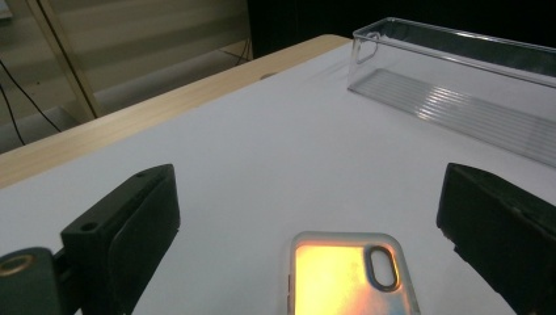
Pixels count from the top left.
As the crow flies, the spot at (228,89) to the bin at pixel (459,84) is 293 mm.
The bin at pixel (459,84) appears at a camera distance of 288 mm.
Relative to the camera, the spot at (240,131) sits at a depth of 307 mm.
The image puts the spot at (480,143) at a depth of 294 mm.
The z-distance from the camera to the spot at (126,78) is 1341 mm.
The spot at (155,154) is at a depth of 277 mm.
